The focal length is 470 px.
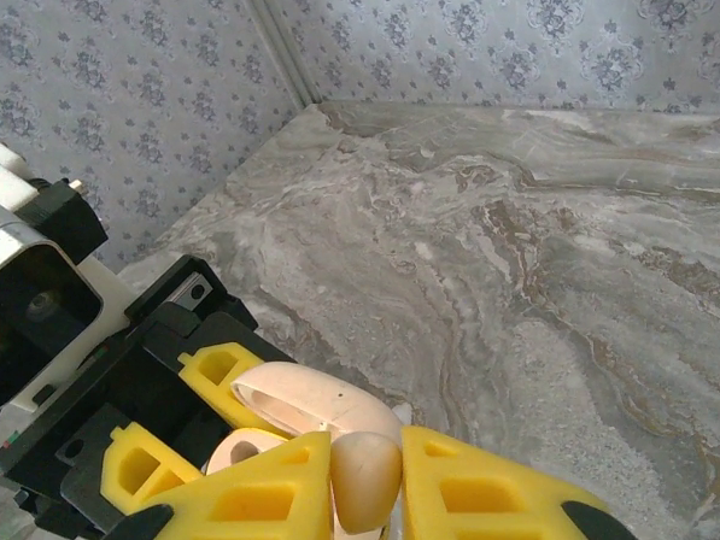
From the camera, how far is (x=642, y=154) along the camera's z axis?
1.484 feet

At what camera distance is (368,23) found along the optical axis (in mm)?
663

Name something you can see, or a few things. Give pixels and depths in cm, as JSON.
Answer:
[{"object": "open lid", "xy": [318, 401], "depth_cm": 11.5}]

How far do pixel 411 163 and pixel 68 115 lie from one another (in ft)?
1.54

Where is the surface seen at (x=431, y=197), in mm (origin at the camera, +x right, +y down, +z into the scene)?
(81, -83, 534)

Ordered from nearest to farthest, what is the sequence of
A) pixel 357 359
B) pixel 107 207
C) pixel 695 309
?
pixel 695 309 → pixel 357 359 → pixel 107 207

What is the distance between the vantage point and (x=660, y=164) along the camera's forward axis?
1.427 feet

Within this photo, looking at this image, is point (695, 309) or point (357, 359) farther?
point (357, 359)

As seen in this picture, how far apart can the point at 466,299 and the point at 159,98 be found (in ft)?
1.88

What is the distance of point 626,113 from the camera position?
50.2 centimetres

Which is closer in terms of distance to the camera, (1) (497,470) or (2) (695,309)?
(1) (497,470)

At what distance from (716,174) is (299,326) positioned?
40.1 centimetres

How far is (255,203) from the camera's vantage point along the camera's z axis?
0.68 metres

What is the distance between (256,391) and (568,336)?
0.954 ft

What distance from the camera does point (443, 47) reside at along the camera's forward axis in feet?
2.00

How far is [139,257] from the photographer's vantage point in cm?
70.2

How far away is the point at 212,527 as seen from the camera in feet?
0.19

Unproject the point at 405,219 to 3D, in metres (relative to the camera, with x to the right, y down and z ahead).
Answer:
(0.051, -0.055, 0.522)
